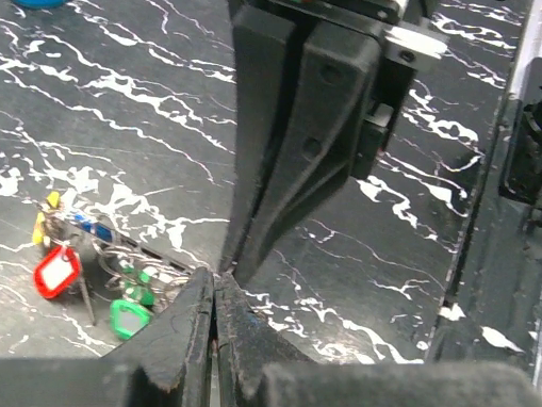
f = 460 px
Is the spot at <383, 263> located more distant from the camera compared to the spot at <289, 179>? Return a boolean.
True
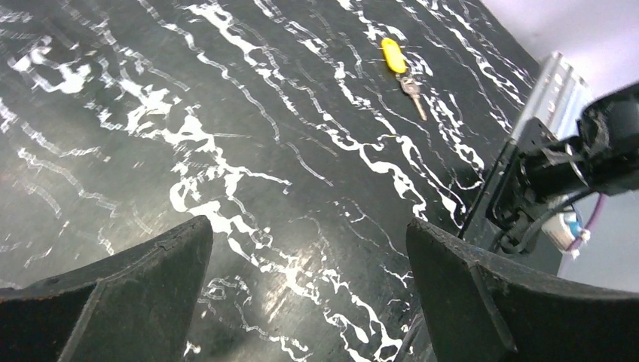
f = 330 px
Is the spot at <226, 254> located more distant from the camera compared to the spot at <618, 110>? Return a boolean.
False
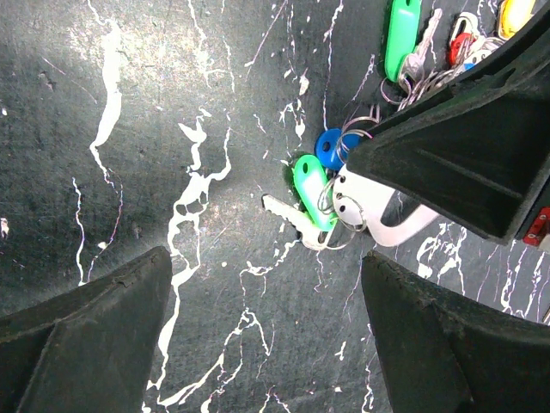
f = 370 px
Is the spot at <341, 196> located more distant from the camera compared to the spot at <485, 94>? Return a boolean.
True
